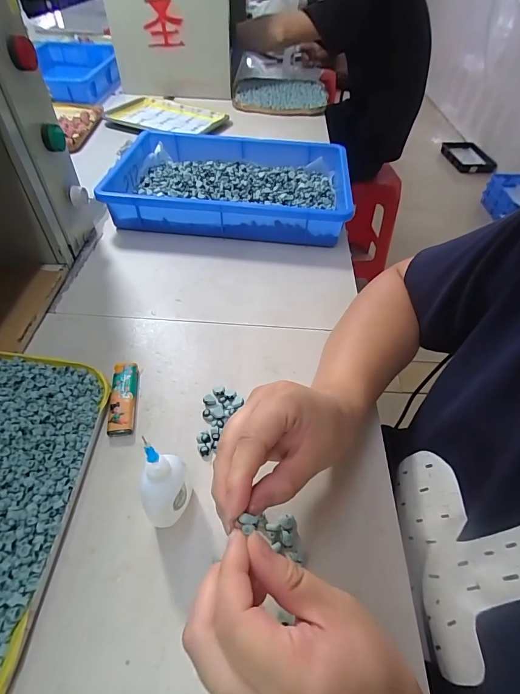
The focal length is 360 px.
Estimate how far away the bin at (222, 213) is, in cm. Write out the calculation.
Endpoints: (98, 183), (353, 201)
True span ≈ 41.7 cm
Apparent span = √((353 − 98)² + (201 − 183)²) = 256 px
Depth = focal length × true span / apparent span = 360 × 41.7 / 256 = 58.6 cm
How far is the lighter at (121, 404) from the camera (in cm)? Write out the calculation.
Endpoints: (127, 363), (119, 435)
True span ≈ 7.1 cm
Apparent span = √((127 − 119)² + (435 − 363)²) = 72 px
Depth = focal length × true span / apparent span = 360 × 7.1 / 72 = 35.5 cm
